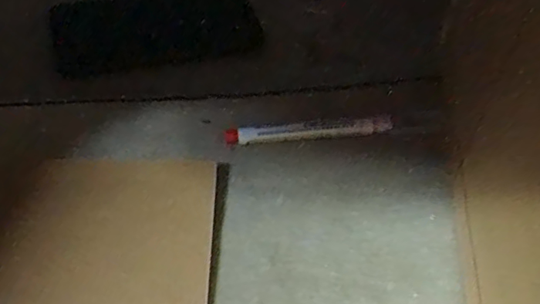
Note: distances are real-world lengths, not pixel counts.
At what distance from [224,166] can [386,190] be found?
0.098 meters

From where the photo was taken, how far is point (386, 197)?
33.1cm

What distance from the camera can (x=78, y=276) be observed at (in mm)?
280

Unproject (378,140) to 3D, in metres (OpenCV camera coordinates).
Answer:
(0.069, -0.008, 0.358)

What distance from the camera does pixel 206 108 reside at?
1.203 ft

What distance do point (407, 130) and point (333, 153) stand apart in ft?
0.165

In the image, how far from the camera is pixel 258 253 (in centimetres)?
29.7

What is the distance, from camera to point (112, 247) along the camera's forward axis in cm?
28.9

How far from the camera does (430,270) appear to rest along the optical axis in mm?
295

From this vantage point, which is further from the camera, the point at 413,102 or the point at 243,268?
the point at 413,102

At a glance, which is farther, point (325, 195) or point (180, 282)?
point (325, 195)

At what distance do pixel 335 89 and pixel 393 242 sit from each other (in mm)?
132

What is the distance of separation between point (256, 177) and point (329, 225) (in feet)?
0.177

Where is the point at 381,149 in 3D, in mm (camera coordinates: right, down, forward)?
(70, -2, 355)

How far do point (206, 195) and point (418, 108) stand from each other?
0.499 ft

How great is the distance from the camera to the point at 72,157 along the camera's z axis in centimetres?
32.9

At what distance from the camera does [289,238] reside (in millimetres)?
306

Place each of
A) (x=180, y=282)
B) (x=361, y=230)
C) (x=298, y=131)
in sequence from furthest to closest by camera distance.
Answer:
1. (x=298, y=131)
2. (x=361, y=230)
3. (x=180, y=282)

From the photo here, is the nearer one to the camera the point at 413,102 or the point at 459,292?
the point at 459,292

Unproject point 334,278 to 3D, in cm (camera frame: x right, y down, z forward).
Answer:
(3.3, 6.5, 28.8)

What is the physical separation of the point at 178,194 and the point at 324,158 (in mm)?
96

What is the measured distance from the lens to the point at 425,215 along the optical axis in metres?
0.321

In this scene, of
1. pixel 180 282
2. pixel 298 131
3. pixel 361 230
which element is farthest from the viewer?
pixel 298 131
